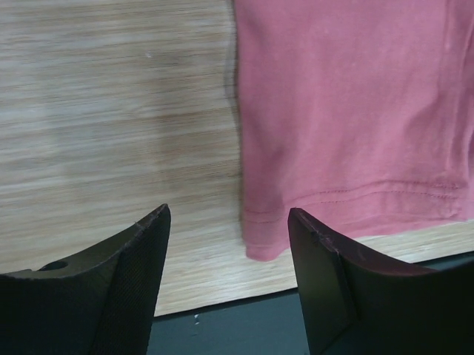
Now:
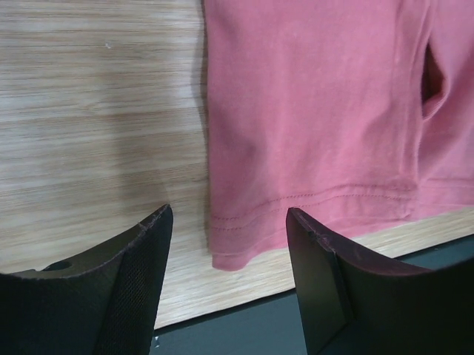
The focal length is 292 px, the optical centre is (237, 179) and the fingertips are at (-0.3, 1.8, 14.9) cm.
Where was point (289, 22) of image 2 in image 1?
[320, 19]
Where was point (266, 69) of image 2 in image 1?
[296, 69]
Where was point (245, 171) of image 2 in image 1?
[276, 167]
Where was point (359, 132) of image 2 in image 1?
[400, 127]
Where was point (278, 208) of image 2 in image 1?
[310, 203]
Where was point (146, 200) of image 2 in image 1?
[186, 193]
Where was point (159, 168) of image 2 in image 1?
[197, 164]
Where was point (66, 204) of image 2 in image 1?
[117, 196]
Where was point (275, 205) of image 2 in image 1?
[307, 200]
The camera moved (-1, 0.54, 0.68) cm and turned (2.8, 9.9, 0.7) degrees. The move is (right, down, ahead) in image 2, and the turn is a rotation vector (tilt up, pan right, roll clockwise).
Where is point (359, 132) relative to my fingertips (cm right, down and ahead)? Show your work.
In image 1: (400, 127)
Lens distortion: small
With the camera's turn undone = (400, 127) rotated by (-2.8, -9.9, -0.7) degrees = (338, 143)
Parallax in x = 338 - 359 = -21 px
Pixels from centre = 338 - 237 = 101 px
Depth = (focal length × move right - pixels from centre × move ahead) / parallax = (292 × (-1) - 101 × 0.68) / (-21) = (-292 - 68.68) / (-21) = -360.68 / (-21) = 17.2 cm
Right of the camera = (x - centre x) × depth / focal length = (359 - 237) × 17.2 / 292 = 7.2 cm
Down from the camera = (y - centre y) × depth / focal length = (132 - 179) × 17.2 / 292 = -2.8 cm
From the fingertips = (right, down, depth) - fingertips = (7.2, -2.8, 17.2) - (-0.3, 1.8, 14.9) = (7.5, -4.6, 2.3) cm
Would the fingertips close on that exact spot? no
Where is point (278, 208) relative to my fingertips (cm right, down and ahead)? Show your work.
In image 1: (310, 203)
Lens distortion: small
With the camera's turn undone = (310, 203) rotated by (-2.8, -9.9, -0.7) degrees = (259, 216)
Parallax in x = 259 - 278 = -19 px
Pixels from centre = 259 - 237 = 22 px
Depth = (focal length × move right - pixels from centre × move ahead) / parallax = (292 × (-1) - 22 × 0.68) / (-19) = (-292 - 14.96) / (-19) = -306.96 / (-19) = 16.2 cm
Right of the camera = (x - centre x) × depth / focal length = (278 - 237) × 16.2 / 292 = 2.3 cm
Down from the camera = (y - centre y) × depth / focal length = (208 - 179) × 16.2 / 292 = 1.6 cm
From the fingertips = (right, down, depth) - fingertips = (2.3, 1.6, 16.2) - (-0.3, 1.8, 14.9) = (2.6, -0.2, 1.3) cm
Would the fingertips close on that exact spot? maybe
